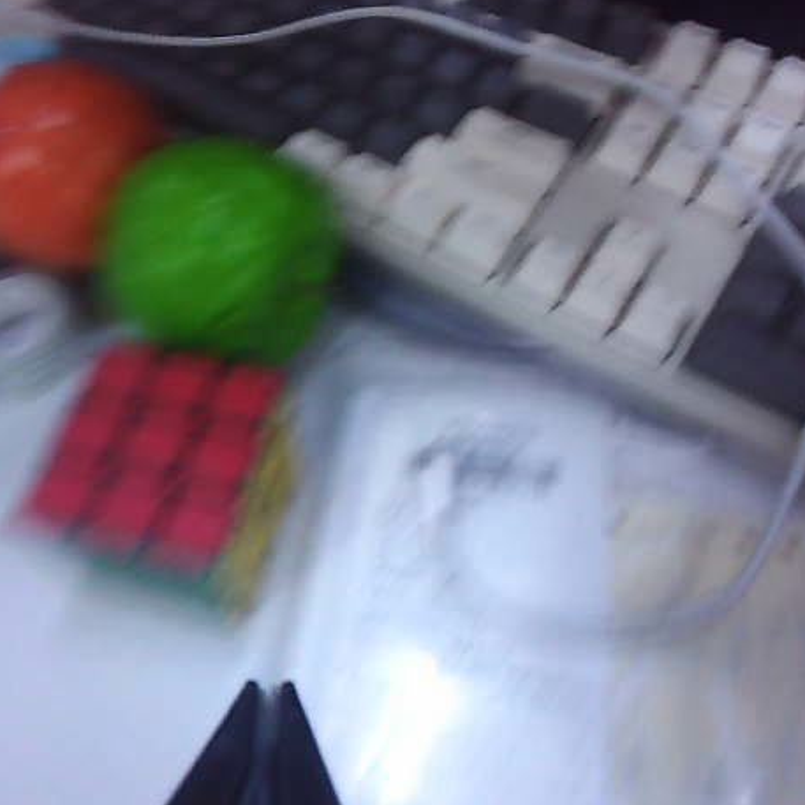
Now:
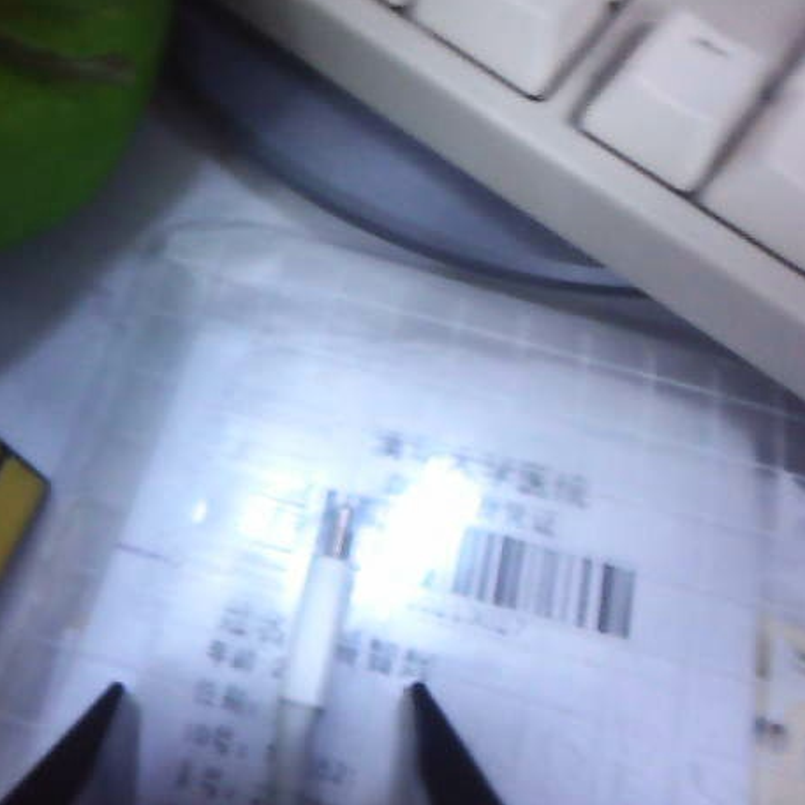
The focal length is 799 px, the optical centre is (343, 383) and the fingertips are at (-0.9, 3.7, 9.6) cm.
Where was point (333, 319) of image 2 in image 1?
[417, 389]
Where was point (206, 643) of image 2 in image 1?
[382, 507]
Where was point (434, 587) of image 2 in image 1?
[478, 474]
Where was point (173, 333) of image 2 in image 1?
[343, 403]
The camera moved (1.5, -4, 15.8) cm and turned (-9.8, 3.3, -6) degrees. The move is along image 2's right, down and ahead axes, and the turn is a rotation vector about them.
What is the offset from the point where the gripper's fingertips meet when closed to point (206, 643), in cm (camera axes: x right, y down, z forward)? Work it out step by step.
In image 1: (382, 507)
Lens distortion: small
Corrected for the turn = (382, 507) rotated by (9.8, -3.3, 6) degrees = (330, 370)
Parallax in y = 370 - 643 = -273 px
Pixels from centre = 370 - 383 = -13 px
Depth = (focal length * move down - pixels from centre * move ahead) / parallax = (799 * (-4) - (-13) * 15.8) / (-273) = (-3196 - (-205.4)) / (-273) = -2990.6 / (-273) = 11.0 cm
Right of the camera = (x - centre x) * depth / focal length = (206 - 343) * 11.0 / 799 = -1.9 cm
Down from the camera = (y - centre y) * depth / focal length = (643 - 383) * 11.0 / 799 = 3.6 cm
Offset = (right, down, depth) - fingertips = (-1.9, 3.6, 11.0) - (-0.9, 3.7, 9.6) = (-1.0, -0.1, 1.4) cm
Would closing now pinch that exact spot? maybe
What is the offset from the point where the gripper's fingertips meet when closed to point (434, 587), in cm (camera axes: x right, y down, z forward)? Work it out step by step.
In image 1: (478, 474)
Lens distortion: small
Corrected for the turn = (478, 474) rotated by (9.8, -3.3, 6) degrees = (427, 348)
Parallax in y = 348 - 587 = -239 px
Pixels from centre = 348 - 383 = -35 px
Depth = (focal length * move down - pixels from centre * move ahead) / parallax = (799 * (-4) - (-35) * 15.8) / (-239) = (-3196 - (-553)) / (-239) = -2643 / (-239) = 11.1 cm
Right of the camera = (x - centre x) * depth / focal length = (434 - 343) * 11.1 / 799 = 1.3 cm
Down from the camera = (y - centre y) * depth / focal length = (587 - 383) * 11.1 / 799 = 2.8 cm
Offset = (right, down, depth) - fingertips = (1.3, 2.8, 11.1) - (-0.9, 3.7, 9.6) = (2.2, -0.9, 1.5) cm
Would closing now pinch that exact spot? no
